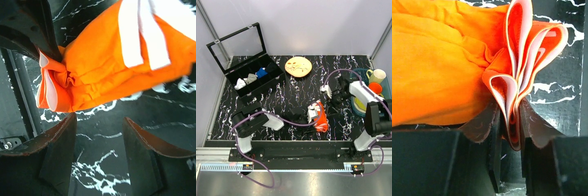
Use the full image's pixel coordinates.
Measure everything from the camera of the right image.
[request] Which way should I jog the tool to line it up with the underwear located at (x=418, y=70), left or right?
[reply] left
